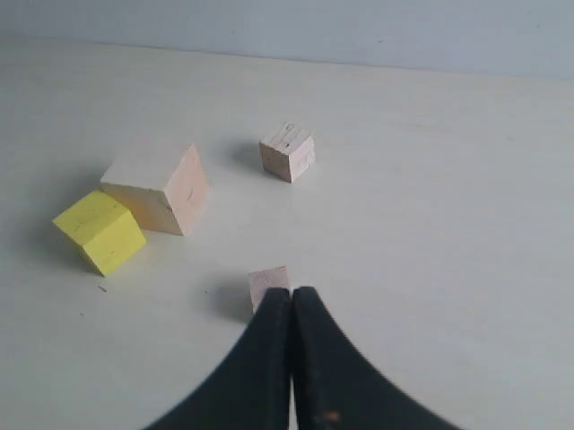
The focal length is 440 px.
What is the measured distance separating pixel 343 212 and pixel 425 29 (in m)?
0.327

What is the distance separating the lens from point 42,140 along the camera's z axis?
0.676 m

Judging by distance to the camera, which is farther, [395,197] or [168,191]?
[395,197]

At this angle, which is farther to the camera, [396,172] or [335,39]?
[335,39]

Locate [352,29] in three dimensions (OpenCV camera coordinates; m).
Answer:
(0.105, -0.261, 0.687)

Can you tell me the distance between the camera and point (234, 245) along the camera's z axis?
1.658 feet

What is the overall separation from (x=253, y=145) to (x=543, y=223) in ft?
1.200

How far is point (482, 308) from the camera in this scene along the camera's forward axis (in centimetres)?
42.4

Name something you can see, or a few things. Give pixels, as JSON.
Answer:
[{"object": "small cube", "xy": [267, 282]}]

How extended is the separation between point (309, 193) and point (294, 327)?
451 mm

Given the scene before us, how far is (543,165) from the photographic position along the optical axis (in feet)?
1.773

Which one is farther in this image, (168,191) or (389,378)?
(168,191)

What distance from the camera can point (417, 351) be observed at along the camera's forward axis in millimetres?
402

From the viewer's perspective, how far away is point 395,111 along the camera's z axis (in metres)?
0.638

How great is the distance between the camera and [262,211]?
0.535 m

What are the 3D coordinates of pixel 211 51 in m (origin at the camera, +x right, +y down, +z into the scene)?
(-0.134, -0.265, 0.804)

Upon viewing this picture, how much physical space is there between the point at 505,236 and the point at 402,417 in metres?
0.468

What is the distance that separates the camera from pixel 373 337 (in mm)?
415
